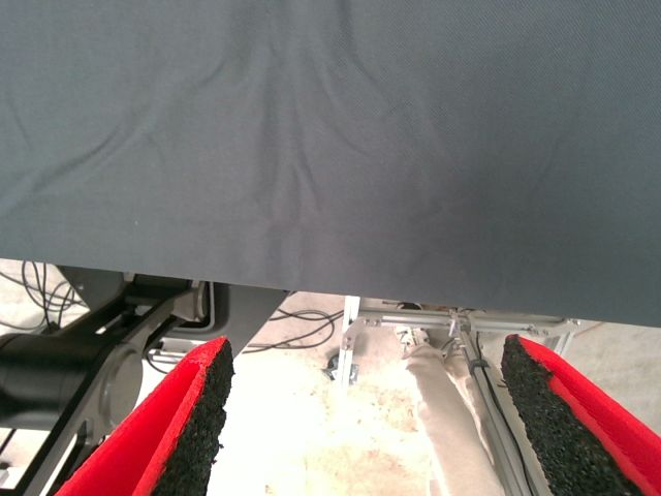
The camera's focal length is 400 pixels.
1. distance camera pixel [195, 464]
[inches] Use a full sentence.
Measured from the camera, pixel [195, 464] is 2.8 in away.
2. How big is the depth gap between pixel [31, 234] and pixel [105, 61] in inches? Use a full sentence.
The additional distance from the camera to pixel [31, 234], beyond pixel [105, 61], is 1.9 in.
3. does pixel [640, 314] exceed 7 in in distance from the camera
Answer yes or no.
Yes.
4. Distance from camera to pixel [149, 315]: does it exceed 16 in? Answer yes or no.
Yes.
